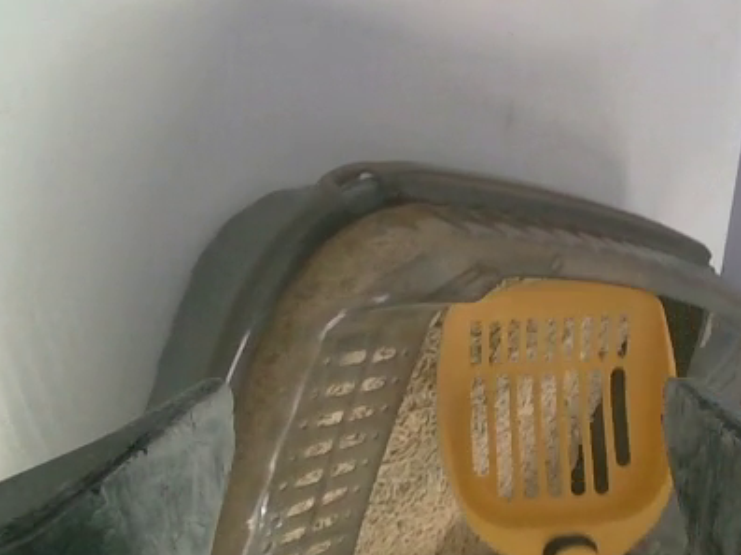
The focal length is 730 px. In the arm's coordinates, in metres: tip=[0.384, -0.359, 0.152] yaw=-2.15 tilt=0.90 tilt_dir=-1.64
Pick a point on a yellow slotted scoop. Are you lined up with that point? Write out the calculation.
Yellow slotted scoop: pixel (553, 367)
Going straight down, the gripper lands at: (136, 231)
Error right in the image ≈ 0.134 m
Error up in the image ≈ -0.084 m
Image right, in the arm's axes = (cos(yaw), sin(yaw)) = (cos(-2.15), sin(-2.15)) = (-0.547, -0.837)
Image up, in the arm's axes = (-sin(yaw), cos(yaw)) = (0.837, -0.547)
Move = error right · image right + error up · image up = 0.134 · (-0.547, -0.837) + (-0.084) · (0.837, -0.547) = (-0.144, -0.066) m
New position = tip + move = (0.384, -0.359) + (-0.144, -0.066) = (0.240, -0.425) m
Length of the move = √((-0.144)² + (-0.066)²) = 0.158 m
Lined up (within 0.02 m)? 0.158 ≥ 0.02, so no
